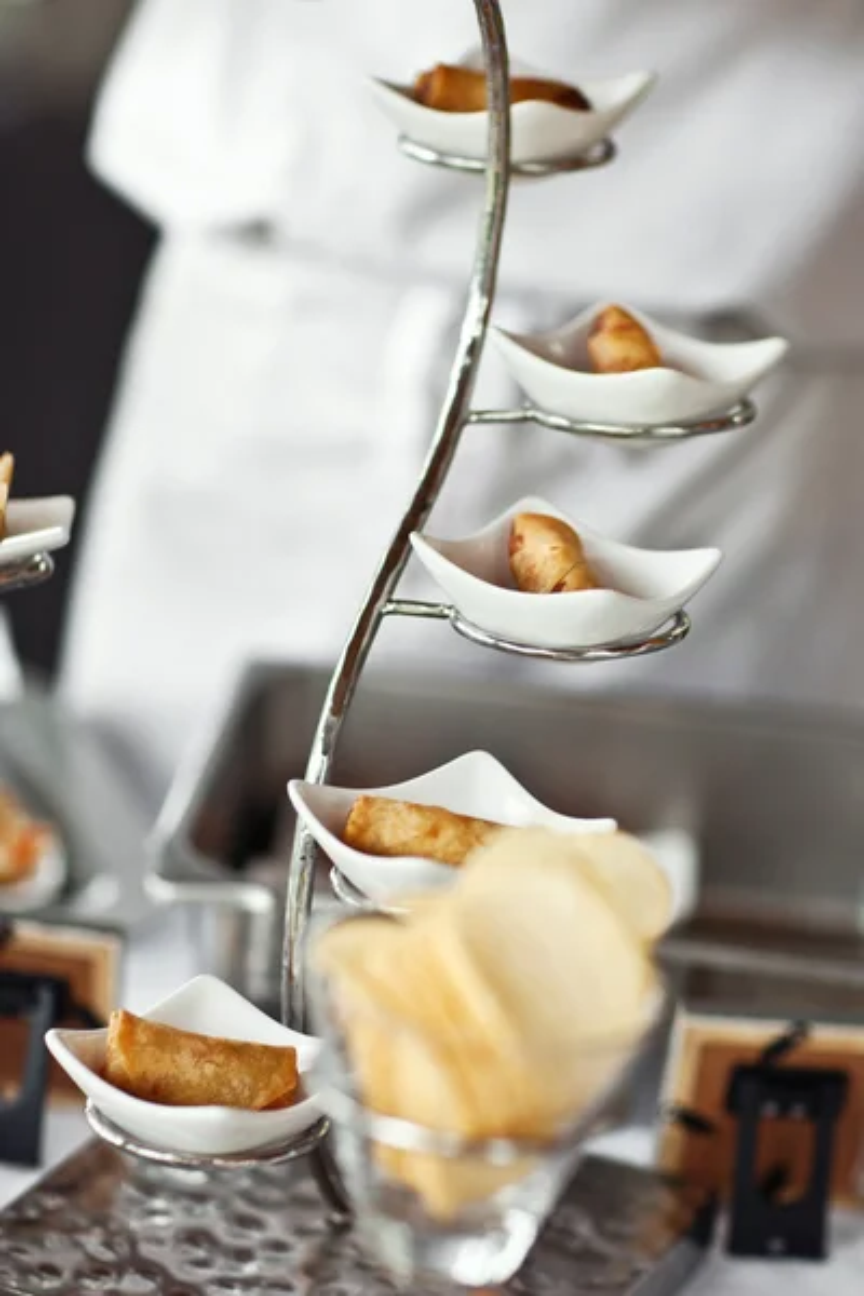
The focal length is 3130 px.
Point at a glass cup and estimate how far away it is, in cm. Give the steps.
Location: (430, 1154)
Edge pixels: (314, 1076), (564, 1184)
Apparent span = √((564 - 314)² + (1184 - 1076)²) = 272 px
Physical span ≈ 6.8 cm
Depth = focal length · physical span / apparent span = 3130 · 6.8 / 272 = 78.2 cm
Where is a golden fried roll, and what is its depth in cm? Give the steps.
Location: (197, 1068)
Edge pixels: (106, 1050), (297, 1085)
Apparent span = √((297 - 106)² + (1085 - 1050)²) = 194 px
Physical span ≈ 5.9 cm
Depth = focal length · physical span / apparent span = 3130 · 5.9 / 194 = 95.2 cm
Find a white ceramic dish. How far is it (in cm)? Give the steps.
Location: (430, 787)
Edge pixels: (314, 834), (612, 821)
Apparent span = √((612 - 314)² + (834 - 821)²) = 298 px
Physical span ≈ 9.4 cm
Depth = focal length · physical span / apparent span = 3130 · 9.4 / 298 = 98.7 cm
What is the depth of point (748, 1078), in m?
1.21
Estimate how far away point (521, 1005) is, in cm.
77.0
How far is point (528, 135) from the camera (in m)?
1.05
